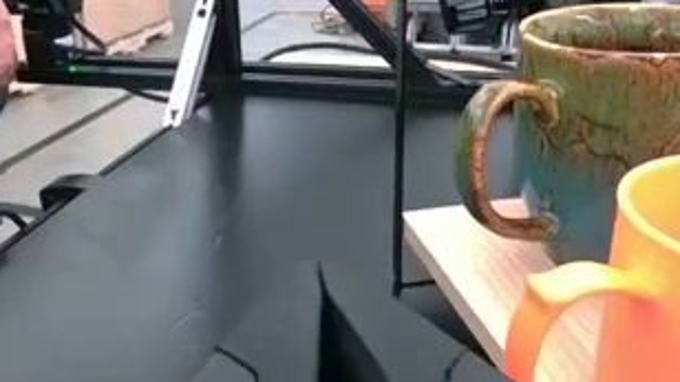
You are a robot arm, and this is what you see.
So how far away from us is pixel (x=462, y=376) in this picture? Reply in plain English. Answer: The z-distance from the camera to pixel (x=462, y=376) is 7.1 cm.
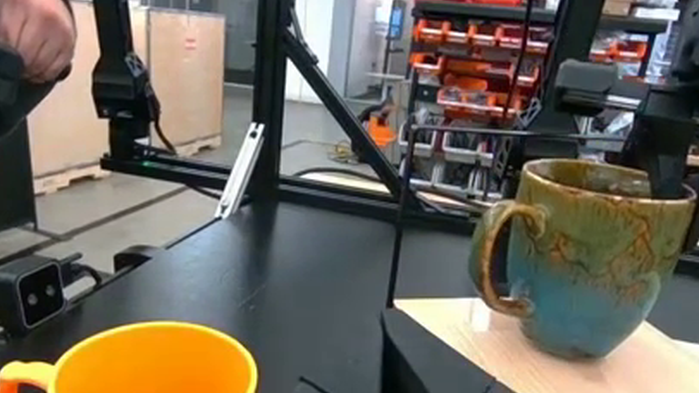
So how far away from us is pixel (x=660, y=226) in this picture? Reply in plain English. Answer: The z-distance from the camera to pixel (x=660, y=226) is 32.1 cm.
